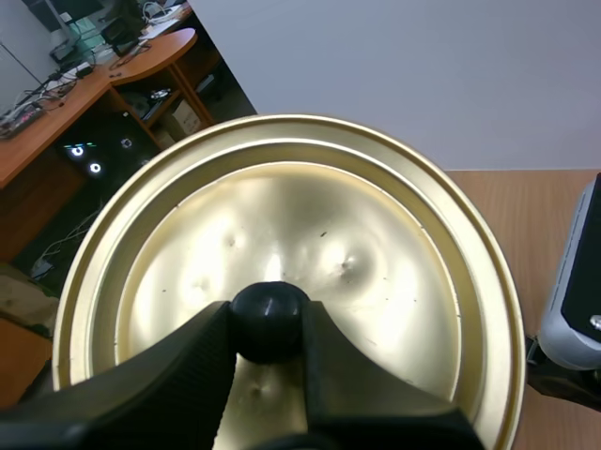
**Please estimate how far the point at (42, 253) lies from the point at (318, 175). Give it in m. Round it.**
~2.61 m

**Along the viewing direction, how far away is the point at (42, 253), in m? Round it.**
The depth is 2.20 m.

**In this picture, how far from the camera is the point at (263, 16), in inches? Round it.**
That's 19 in.

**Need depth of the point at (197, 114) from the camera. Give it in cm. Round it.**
About 239 cm.

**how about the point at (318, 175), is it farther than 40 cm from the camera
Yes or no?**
no

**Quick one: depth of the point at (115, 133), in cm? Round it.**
Roughly 188 cm from the viewpoint.

